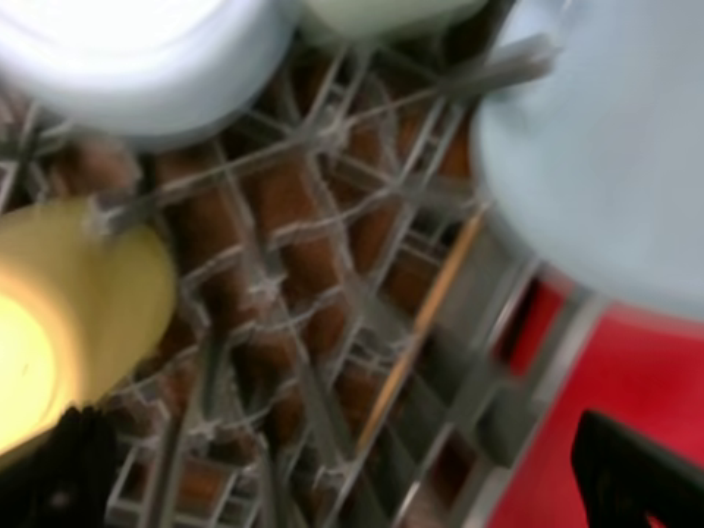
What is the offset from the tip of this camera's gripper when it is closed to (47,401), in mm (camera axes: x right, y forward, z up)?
(-73, 21, 0)

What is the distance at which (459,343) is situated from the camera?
0.227m

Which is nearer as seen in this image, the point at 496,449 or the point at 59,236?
the point at 59,236

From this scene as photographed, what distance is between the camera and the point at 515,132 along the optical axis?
0.666 ft

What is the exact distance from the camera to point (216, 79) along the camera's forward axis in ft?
0.469

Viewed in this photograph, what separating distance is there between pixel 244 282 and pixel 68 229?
0.328 feet

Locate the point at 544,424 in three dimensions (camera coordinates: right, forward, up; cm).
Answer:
(12.3, 30.4, -10.3)

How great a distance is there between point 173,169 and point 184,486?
16.5cm

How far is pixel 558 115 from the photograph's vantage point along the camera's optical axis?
0.672 ft

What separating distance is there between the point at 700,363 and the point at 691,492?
32.3 centimetres

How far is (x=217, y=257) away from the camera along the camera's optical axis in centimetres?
22.1

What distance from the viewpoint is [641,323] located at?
0.995 feet

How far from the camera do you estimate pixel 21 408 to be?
0.377 feet

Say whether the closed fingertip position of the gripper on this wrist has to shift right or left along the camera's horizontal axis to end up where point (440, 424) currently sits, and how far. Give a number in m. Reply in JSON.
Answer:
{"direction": "right", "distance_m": 0.043}

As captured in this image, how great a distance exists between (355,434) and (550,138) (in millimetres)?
184

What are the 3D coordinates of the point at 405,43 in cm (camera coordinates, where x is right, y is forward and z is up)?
(2.5, 22.1, 10.3)

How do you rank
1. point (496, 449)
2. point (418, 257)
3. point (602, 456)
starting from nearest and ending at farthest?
point (602, 456) → point (496, 449) → point (418, 257)

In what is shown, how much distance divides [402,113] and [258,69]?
87 millimetres

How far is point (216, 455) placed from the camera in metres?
0.247

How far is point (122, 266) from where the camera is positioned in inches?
6.16

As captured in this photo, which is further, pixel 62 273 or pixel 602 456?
pixel 62 273

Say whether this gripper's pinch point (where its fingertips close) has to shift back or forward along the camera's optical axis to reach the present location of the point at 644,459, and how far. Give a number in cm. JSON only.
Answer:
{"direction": "back", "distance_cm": 2.2}

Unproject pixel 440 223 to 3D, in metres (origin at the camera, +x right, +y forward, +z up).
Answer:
(0.045, 0.243, 0.020)

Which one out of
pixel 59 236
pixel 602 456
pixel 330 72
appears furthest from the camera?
pixel 330 72

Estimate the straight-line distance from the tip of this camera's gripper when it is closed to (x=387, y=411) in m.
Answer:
0.175

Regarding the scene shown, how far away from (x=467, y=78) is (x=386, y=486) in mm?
196
